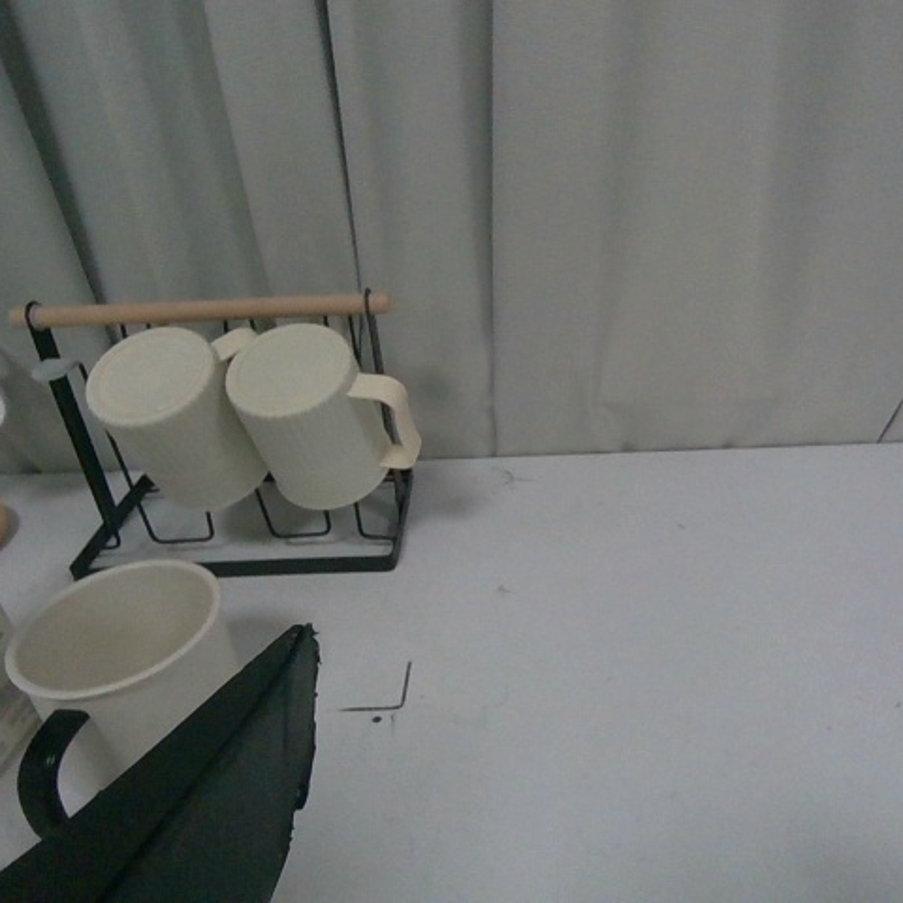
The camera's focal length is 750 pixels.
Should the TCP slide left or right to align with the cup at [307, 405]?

left

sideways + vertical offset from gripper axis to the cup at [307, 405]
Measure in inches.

5.4 left / 4.6 down

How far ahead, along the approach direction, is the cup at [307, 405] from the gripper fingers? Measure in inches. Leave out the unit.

12.1

